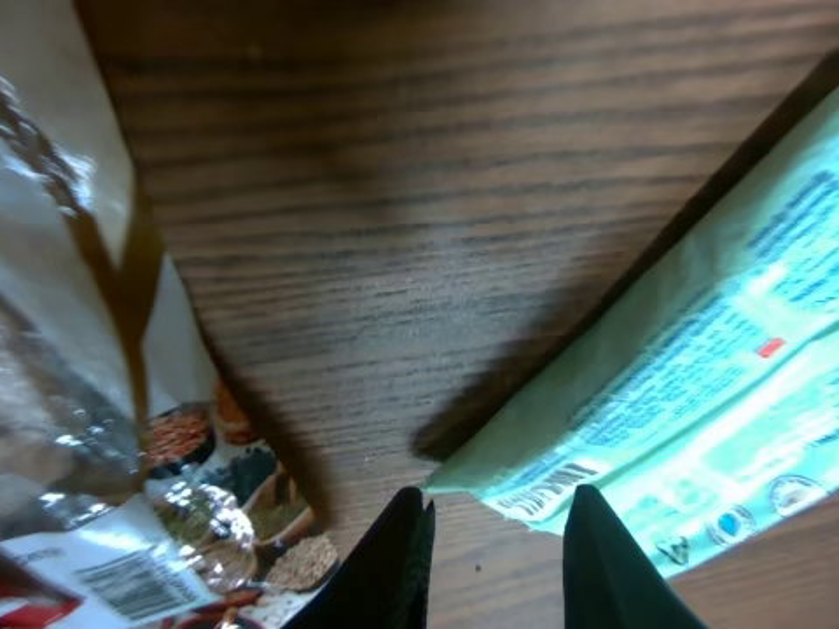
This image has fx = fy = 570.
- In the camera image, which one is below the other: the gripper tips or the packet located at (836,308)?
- In the camera image, the gripper tips are below the packet located at (836,308).
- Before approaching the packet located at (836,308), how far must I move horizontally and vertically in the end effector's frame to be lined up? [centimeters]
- It's 6.5 centimeters right and 2.8 centimeters up.
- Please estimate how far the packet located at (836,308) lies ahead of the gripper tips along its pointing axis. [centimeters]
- Roughly 2.4 centimeters.
